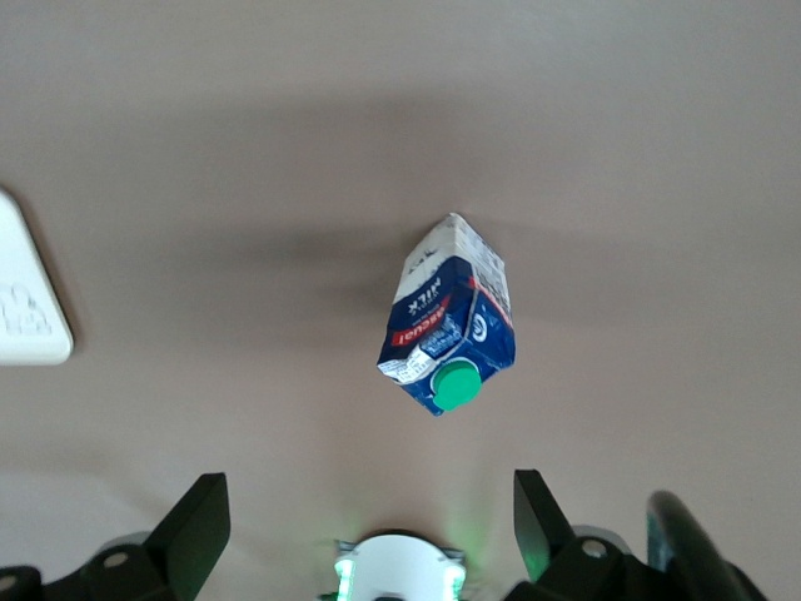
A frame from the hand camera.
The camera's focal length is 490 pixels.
How far in front of the tool tip does the green cap at column 457, row 382 sit along the tool axis, ignoring sideways offset? Tell me briefly.
157 mm along the approach axis.
Is the green cap at column 457, row 382 further left than the gripper is? Reply YES or NO.
NO
